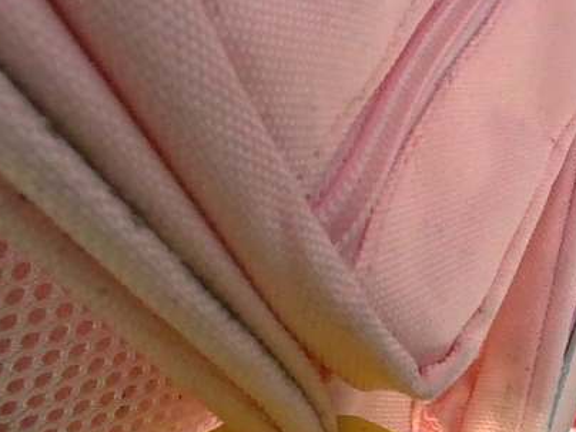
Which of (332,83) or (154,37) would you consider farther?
(332,83)

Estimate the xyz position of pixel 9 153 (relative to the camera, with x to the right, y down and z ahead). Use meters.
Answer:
(-0.024, -0.005, 0.048)

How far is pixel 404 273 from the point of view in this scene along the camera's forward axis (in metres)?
0.090

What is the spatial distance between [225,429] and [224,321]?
0.099 ft

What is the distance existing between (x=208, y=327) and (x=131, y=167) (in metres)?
0.019

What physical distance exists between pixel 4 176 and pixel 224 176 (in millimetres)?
21

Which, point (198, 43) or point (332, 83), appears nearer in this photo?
point (198, 43)

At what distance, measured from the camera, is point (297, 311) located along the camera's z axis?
0.068 m

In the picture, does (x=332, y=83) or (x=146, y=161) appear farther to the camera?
(x=332, y=83)

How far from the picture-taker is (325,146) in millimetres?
78

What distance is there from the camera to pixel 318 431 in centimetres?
6.8

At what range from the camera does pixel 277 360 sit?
0.067m

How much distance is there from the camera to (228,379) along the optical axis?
2.57 inches

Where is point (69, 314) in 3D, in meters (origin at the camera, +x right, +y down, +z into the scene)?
(-0.032, 0.015, 0.083)

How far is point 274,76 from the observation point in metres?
0.069

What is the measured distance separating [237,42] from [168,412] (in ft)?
0.212

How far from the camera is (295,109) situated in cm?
7.3

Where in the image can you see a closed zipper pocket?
[439,140]
